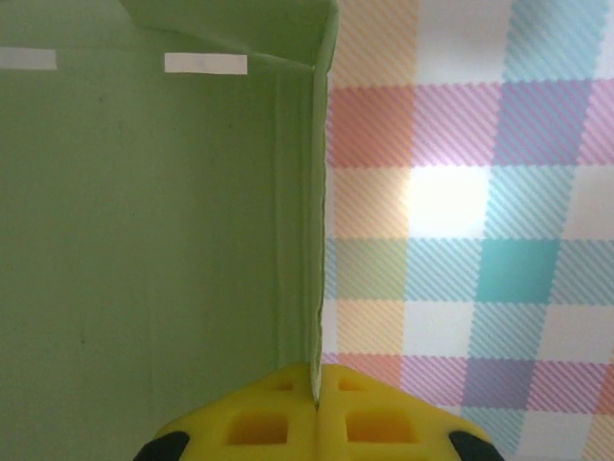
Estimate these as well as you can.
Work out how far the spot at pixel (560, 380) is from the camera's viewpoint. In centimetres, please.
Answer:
55.0 centimetres
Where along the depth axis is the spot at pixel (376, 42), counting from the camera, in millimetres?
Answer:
421 millimetres
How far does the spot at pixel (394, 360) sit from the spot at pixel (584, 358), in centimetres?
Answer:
24.4 centimetres
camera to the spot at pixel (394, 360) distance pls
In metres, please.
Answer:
0.570 metres
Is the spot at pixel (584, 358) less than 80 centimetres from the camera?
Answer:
Yes
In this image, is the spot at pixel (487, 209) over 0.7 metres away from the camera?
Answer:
No
